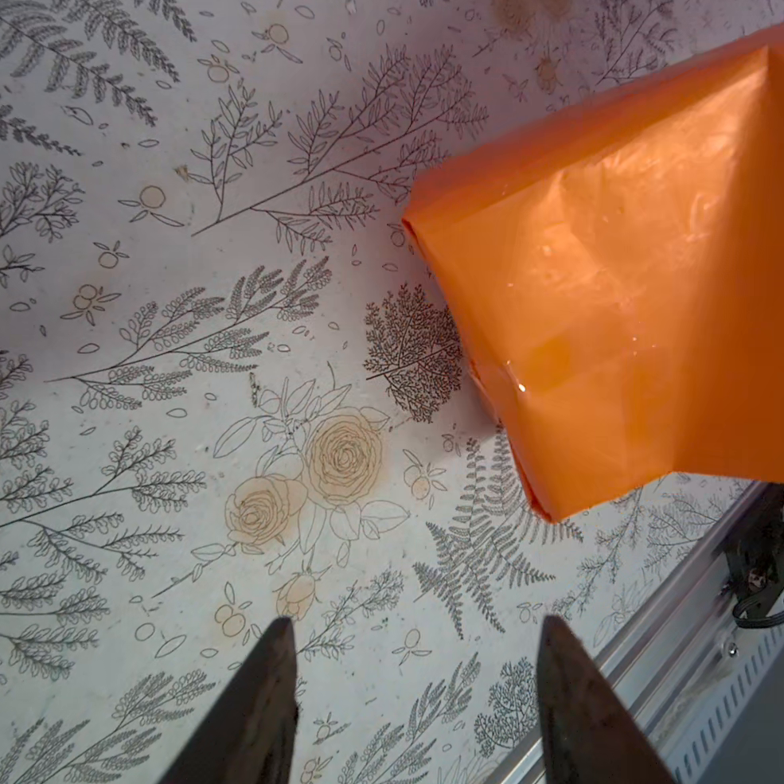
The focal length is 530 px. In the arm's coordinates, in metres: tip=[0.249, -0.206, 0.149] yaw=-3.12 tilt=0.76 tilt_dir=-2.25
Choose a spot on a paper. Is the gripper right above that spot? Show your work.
Paper: at (754, 292)
Going straight down, the gripper lands at: (227, 506)
Error right in the picture ≈ 0.127 m
Error up in the picture ≈ 0.071 m
Picture right, in the arm's axes = (cos(yaw), sin(yaw)) = (cos(-3.12), sin(-3.12)) = (-1.000, -0.022)
Picture up, in the arm's axes = (-sin(yaw), cos(yaw)) = (0.022, -1.000)
Move = error right × picture right + error up × picture up = 0.127 × (-1.000, -0.022) + 0.071 × (0.022, -1.000) = (-0.125, -0.074) m
Goal = tip + move = (0.249, -0.206) + (-0.125, -0.074) = (0.124, -0.280) m
Distance to move = √((-0.125)² + (-0.074)²) = 0.145 m
Lined up (within 0.02 m)? 0.145 ≥ 0.02, so no
